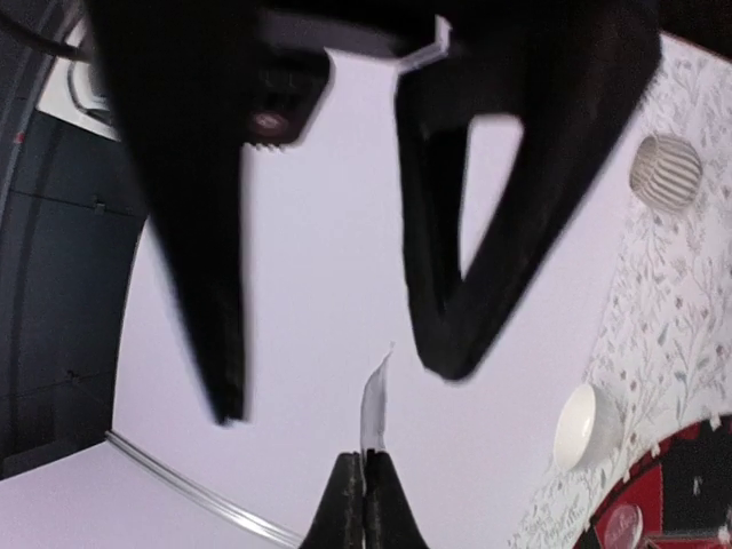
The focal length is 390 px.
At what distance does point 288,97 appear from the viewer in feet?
0.426

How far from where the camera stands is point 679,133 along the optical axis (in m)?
0.418

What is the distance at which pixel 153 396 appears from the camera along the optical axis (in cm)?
78.3

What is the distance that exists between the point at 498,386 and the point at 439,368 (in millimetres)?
605

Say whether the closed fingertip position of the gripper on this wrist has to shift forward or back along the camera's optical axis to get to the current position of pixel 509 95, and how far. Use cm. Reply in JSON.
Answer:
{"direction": "back", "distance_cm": 2.7}

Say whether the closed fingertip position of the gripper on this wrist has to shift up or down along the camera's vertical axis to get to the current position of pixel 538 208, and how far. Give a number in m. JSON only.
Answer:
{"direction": "up", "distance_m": 0.062}

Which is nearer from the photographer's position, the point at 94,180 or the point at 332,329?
the point at 332,329

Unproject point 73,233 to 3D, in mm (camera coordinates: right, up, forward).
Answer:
(-1991, 243, 2172)

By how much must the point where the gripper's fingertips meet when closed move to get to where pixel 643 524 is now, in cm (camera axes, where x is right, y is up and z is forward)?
(28.6, -20.9, 17.4)

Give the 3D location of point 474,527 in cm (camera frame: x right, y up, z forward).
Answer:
(21.2, -49.3, 61.3)

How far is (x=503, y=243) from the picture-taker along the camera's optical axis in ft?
0.226

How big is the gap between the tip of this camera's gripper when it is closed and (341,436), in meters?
0.645

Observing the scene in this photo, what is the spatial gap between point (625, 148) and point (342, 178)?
542mm

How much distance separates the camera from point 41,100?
1291 millimetres

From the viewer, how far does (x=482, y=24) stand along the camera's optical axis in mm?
71

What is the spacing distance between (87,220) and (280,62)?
2.877 m

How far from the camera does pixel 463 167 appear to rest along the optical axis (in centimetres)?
9.3

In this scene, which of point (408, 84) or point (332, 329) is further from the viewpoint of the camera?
point (332, 329)

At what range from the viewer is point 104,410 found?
2.720 metres

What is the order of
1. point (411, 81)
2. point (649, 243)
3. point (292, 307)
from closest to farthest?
point (411, 81)
point (649, 243)
point (292, 307)

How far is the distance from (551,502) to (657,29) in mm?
675

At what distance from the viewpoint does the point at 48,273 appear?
204.4cm

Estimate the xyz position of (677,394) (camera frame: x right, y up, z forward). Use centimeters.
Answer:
(33.7, -13.4, 31.0)

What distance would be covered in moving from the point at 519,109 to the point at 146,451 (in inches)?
40.37

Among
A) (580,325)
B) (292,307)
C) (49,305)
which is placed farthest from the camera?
(49,305)

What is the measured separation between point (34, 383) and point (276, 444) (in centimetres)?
260.0

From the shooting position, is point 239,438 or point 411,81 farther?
point 239,438
